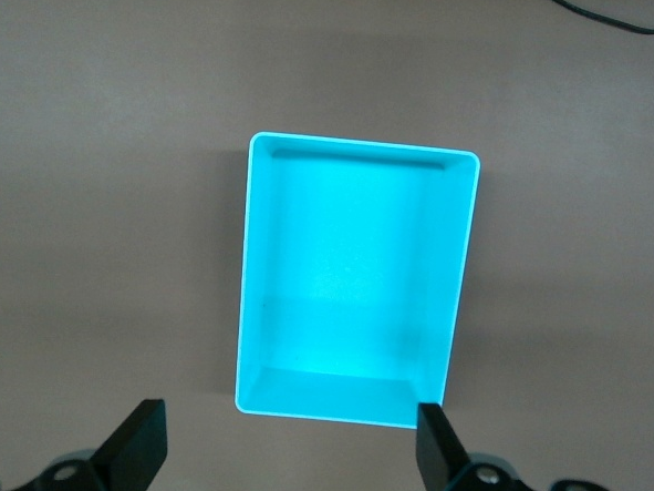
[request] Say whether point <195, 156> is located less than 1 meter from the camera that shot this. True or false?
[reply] True.
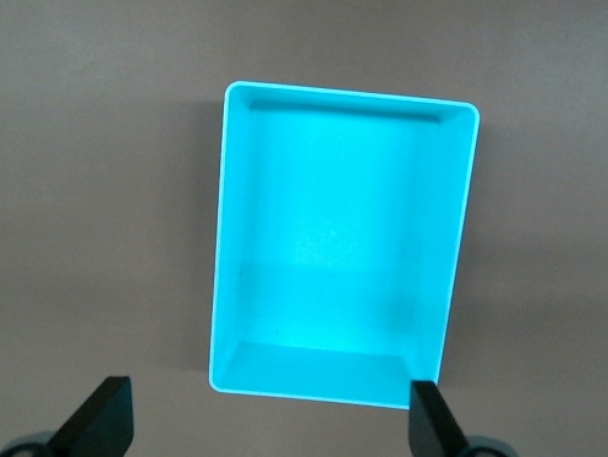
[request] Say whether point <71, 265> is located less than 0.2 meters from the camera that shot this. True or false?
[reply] False.
